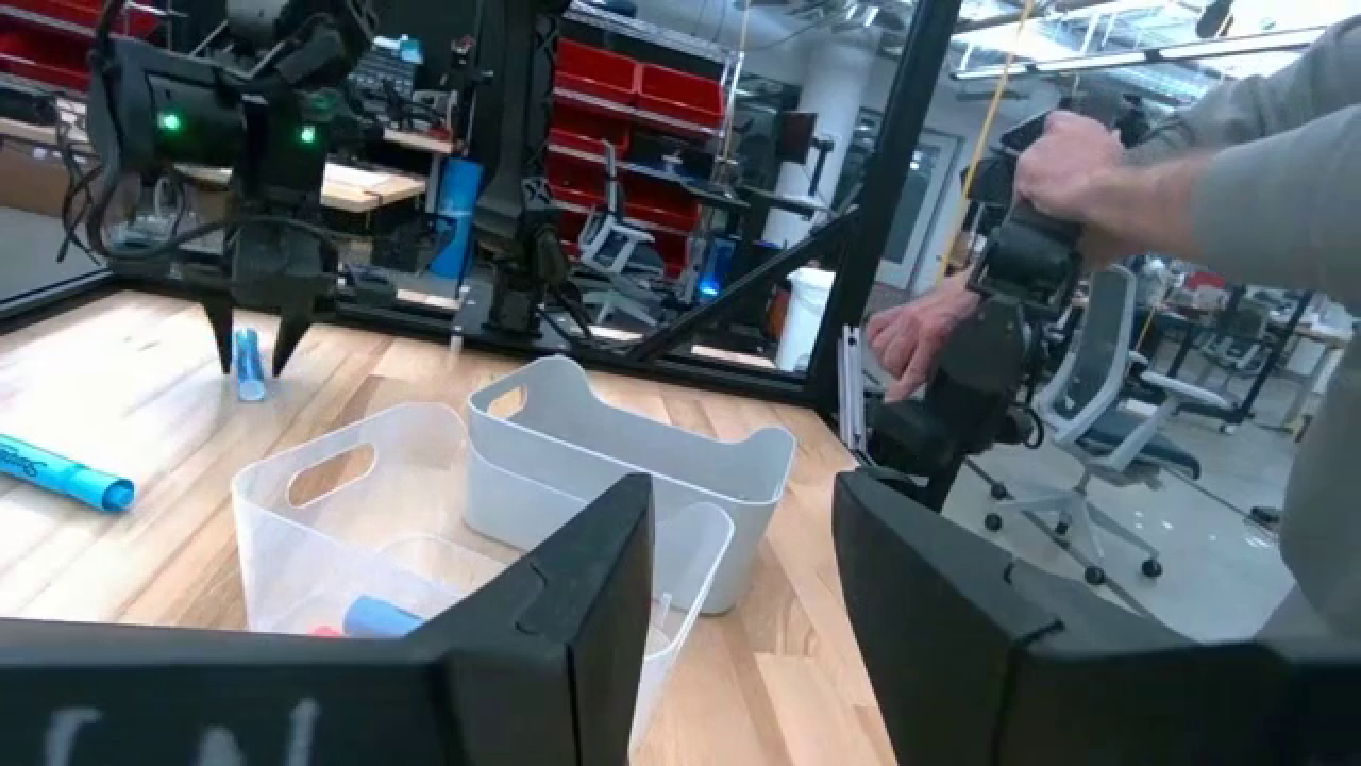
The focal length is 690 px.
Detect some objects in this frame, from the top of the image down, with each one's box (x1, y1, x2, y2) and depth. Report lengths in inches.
1. red storage bin: [638, 64, 725, 130]; 158.9 in
2. gray office chair: [578, 140, 666, 328]; 143.6 in
3. red storage bin: [625, 174, 700, 232]; 152.3 in
4. red storage bin: [651, 232, 689, 279]; 151.3 in
5. gray office chair: [985, 268, 1229, 585]; 99.4 in
6. gray office chair: [1195, 298, 1272, 396]; 158.4 in
7. clear plastic bin: [466, 355, 797, 615]; 15.0 in
8. clear plastic bin: [232, 404, 734, 745]; 16.6 in

